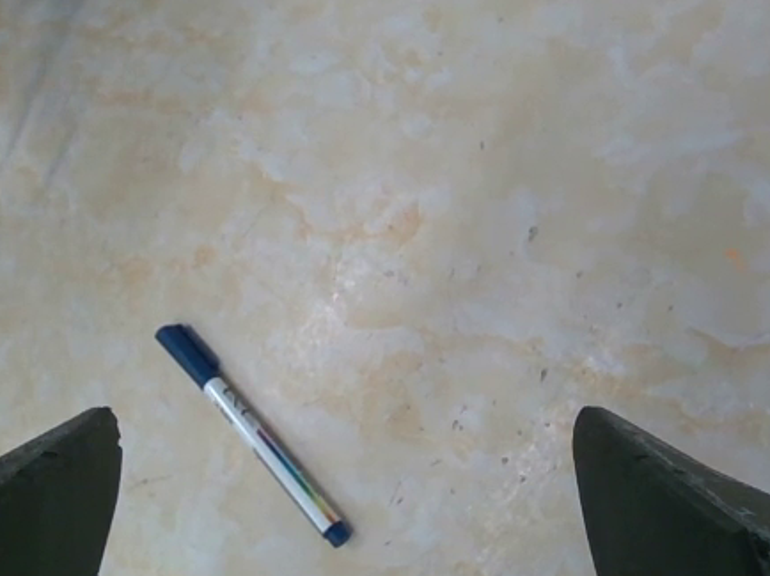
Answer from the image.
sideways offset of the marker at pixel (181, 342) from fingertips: 3.4 inches to the left
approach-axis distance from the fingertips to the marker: 6.1 inches
